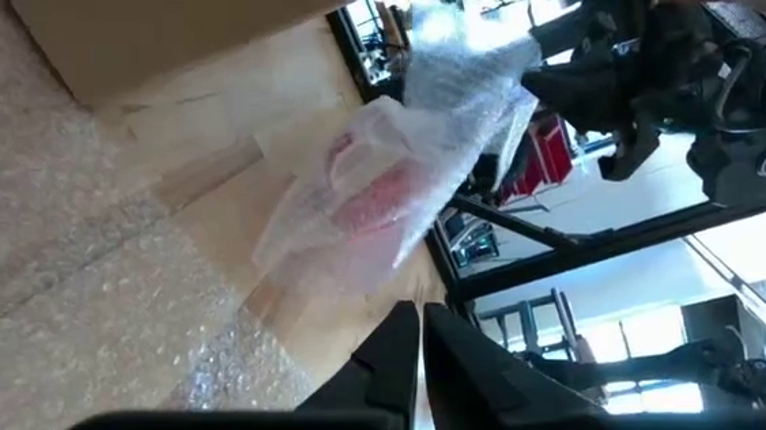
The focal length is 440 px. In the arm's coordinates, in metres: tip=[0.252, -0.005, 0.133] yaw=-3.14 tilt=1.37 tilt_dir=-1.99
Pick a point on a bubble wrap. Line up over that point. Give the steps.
Bubble wrap: pixel (426, 138)
Going straight down, the gripper lands at: (61, 424)
Offset right in the image ≈ 0.097 m
Offset up in the image ≈ 0.236 m
Image right, in the arm's axes = (cos(yaw), sin(yaw)) = (cos(-3.14), sin(-3.14)) = (-1.000, -0.002)
Image up, in the arm's axes = (-sin(yaw), cos(yaw)) = (0.002, -1.000)
Move = offset right · image right + offset up · image up = 0.097 · (-1.000, -0.002) + 0.236 · (0.002, -1.000) = (-0.097, -0.236) m
New position = tip + move = (0.252, -0.005) + (-0.097, -0.236) = (0.155, -0.241) m
Length of the move = √((-0.097)² + (-0.236)²) = 0.255 m
Lined up already (within 0.02 m)? 0.255 ≥ 0.02, so no
